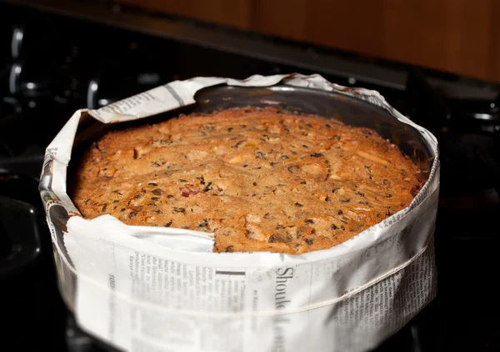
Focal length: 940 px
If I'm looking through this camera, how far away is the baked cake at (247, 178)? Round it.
0.61 metres
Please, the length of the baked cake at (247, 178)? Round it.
0.22 metres
